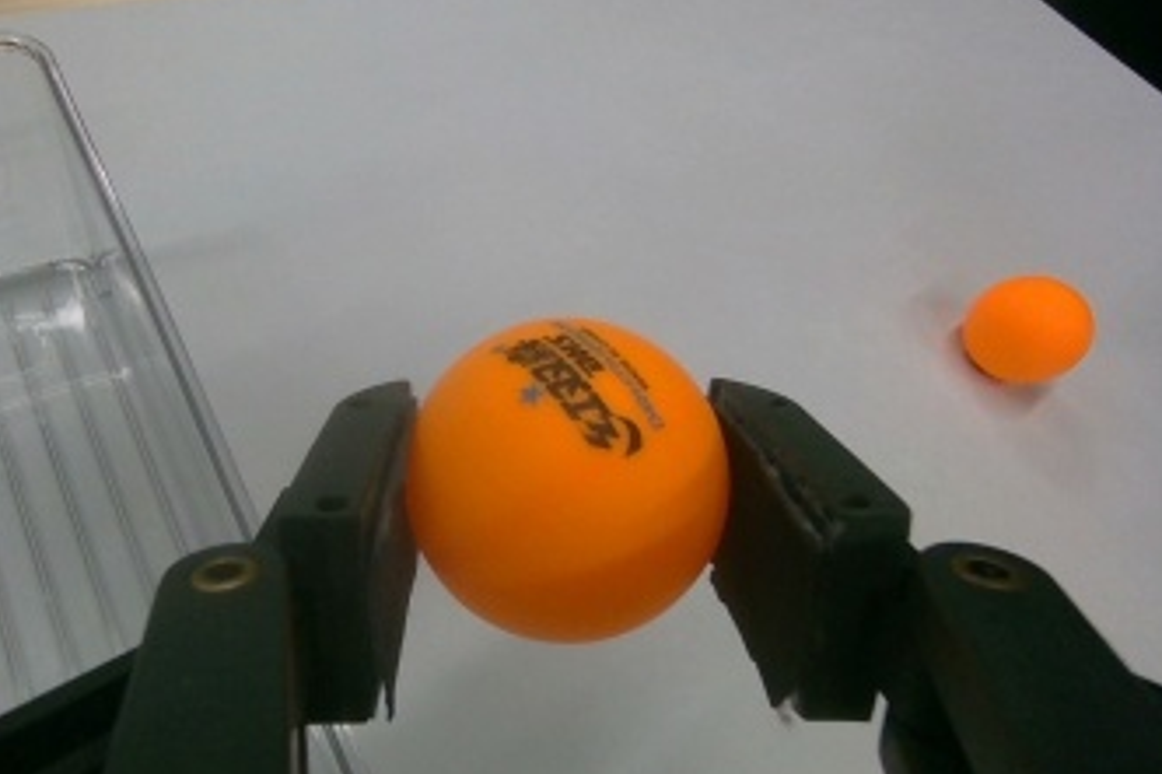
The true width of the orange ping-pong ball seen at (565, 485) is 3 cm.
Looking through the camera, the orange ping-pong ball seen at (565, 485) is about 7 cm away.
